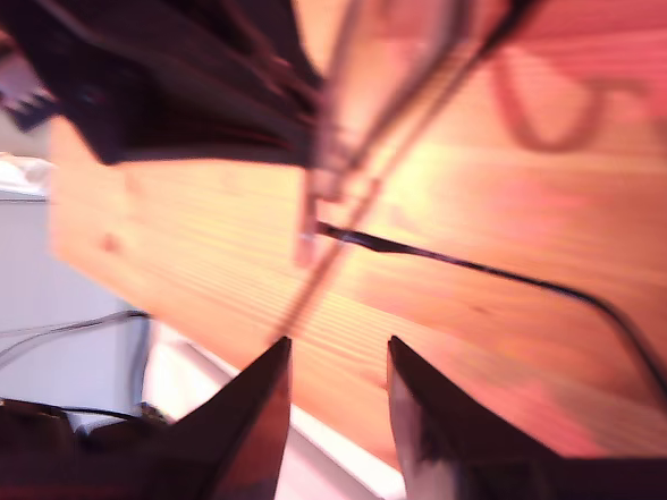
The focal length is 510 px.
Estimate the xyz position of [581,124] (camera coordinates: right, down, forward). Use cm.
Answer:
(10.3, -5.2, 21.4)

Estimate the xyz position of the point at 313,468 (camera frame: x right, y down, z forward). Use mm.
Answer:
(-13, 145, 341)

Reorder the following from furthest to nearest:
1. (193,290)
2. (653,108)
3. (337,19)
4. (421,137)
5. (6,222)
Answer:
(6,222)
(193,290)
(337,19)
(421,137)
(653,108)

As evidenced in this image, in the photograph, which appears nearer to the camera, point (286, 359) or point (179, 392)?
point (286, 359)

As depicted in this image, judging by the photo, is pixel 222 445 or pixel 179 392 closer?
pixel 222 445

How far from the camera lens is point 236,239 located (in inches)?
15.69

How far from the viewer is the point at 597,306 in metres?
0.21

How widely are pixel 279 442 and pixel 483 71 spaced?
0.657 feet

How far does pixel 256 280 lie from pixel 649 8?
28.3 cm

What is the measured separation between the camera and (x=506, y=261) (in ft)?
0.79

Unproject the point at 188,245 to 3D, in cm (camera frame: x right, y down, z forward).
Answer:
(-12.7, -0.4, 45.2)

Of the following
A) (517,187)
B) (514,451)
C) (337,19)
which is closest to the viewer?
(514,451)

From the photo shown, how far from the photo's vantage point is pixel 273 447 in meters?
0.11

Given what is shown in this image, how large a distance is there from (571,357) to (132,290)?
17.60 inches

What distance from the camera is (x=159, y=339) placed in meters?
0.49

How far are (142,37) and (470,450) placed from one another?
0.11 metres

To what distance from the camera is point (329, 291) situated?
0.33 m

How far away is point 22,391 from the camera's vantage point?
5.015 ft

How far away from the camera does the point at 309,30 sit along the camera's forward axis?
330 millimetres

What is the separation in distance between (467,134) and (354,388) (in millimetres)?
164

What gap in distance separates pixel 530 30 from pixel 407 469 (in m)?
0.20

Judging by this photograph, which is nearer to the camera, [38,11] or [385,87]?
[38,11]

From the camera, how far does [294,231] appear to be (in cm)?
34.9
